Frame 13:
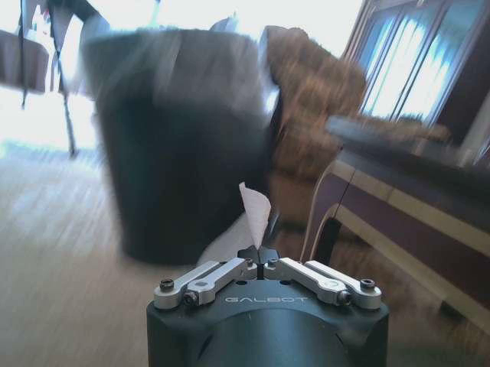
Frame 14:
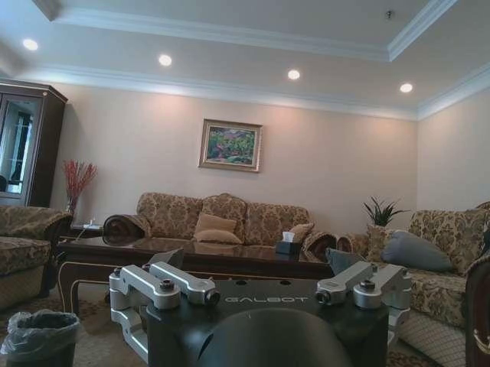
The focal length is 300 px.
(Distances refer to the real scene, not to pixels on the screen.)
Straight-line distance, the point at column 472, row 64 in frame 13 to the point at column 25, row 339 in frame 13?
276.1 centimeters.
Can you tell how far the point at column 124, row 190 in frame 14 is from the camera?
381.4 centimeters.
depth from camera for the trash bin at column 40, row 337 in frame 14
105.1 centimeters.
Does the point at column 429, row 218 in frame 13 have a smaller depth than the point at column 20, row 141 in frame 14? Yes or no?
Yes.
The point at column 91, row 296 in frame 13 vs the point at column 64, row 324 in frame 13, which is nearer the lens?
The point at column 64, row 324 in frame 13.
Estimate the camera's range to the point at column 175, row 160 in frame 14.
391.1 centimeters.
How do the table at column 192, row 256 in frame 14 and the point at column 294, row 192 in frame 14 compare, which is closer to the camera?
The table at column 192, row 256 in frame 14.
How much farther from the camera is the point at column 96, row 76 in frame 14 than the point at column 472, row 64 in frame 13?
189.4 centimeters.
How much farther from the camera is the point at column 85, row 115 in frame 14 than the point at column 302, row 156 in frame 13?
285.8 centimeters.
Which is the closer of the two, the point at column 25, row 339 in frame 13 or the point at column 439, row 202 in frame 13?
The point at column 439, row 202 in frame 13.
